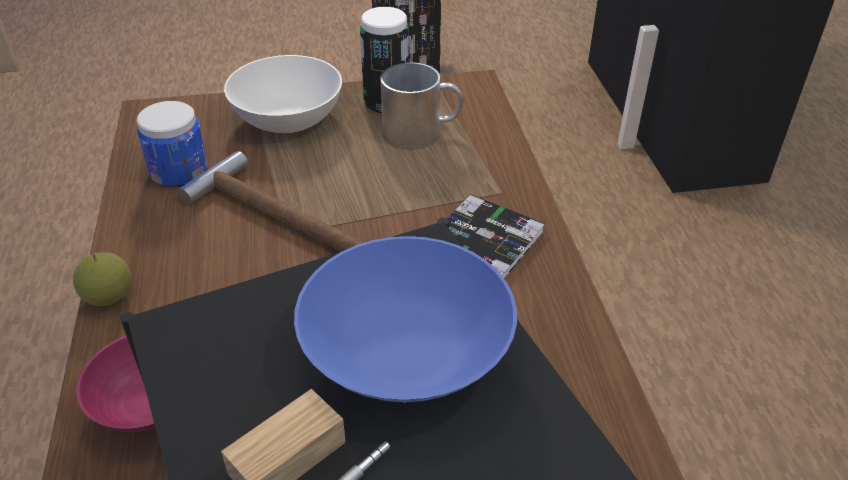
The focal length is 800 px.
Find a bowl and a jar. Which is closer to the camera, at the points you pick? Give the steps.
Bowl: pixel (284, 92), depth ≈ 132.1 cm
Jar: pixel (171, 143), depth ≈ 110.1 cm
Comparison: 110.1 < 132.1
Answer: jar
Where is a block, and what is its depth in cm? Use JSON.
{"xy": [287, 442], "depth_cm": 56.4}
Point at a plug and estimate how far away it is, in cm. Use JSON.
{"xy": [365, 463], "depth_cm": 57.6}
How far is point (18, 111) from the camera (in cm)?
282.1
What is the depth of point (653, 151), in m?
2.578
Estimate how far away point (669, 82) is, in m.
2.411
